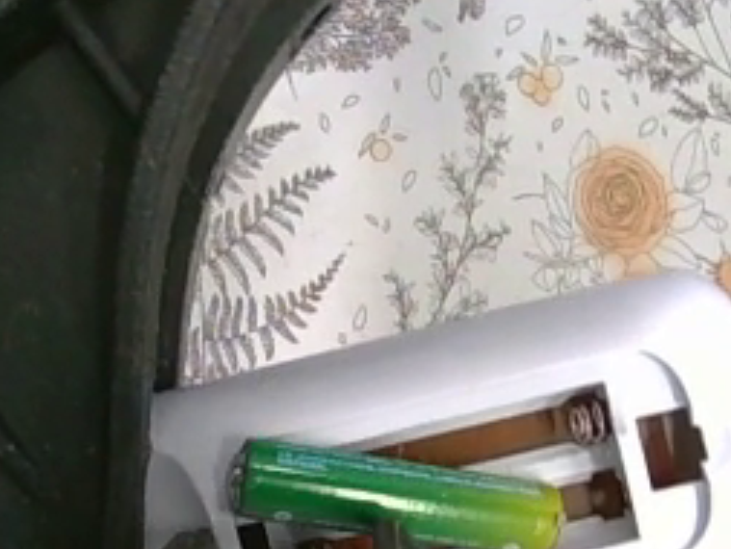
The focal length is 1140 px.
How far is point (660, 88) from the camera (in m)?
0.419
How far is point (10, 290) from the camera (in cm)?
13.7
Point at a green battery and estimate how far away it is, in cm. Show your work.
Position in the image: (339, 489)
Edges: (233, 475), (565, 522)
Size in pixels = sqrt((565 - 233)**2 + (522 - 475)**2) = 335 px
True size ~ 4.4 cm
Depth = focal length * true size / size in pixels = 1140 * 4.4 / 335 = 15.0 cm
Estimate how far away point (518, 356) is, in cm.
15.0
